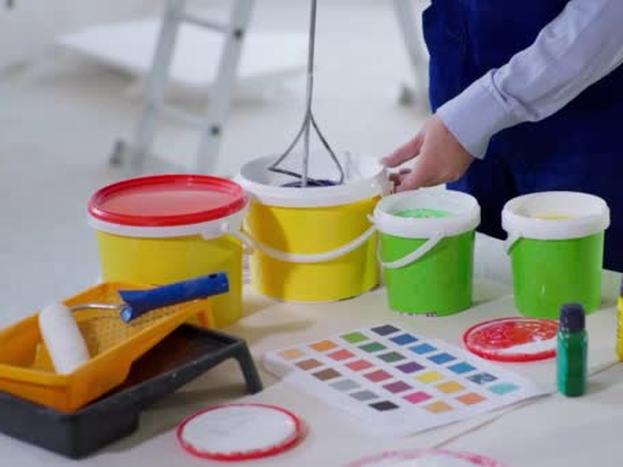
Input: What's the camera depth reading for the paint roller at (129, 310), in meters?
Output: It's about 2.01 m away.
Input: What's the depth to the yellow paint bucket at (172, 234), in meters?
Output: Somewhere near 2.09 m.
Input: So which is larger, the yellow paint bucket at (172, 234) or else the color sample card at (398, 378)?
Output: I think the color sample card.
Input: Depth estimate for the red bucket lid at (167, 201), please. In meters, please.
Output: Around 2.18 m.
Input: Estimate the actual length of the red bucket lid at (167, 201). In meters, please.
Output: About 0.19 m.
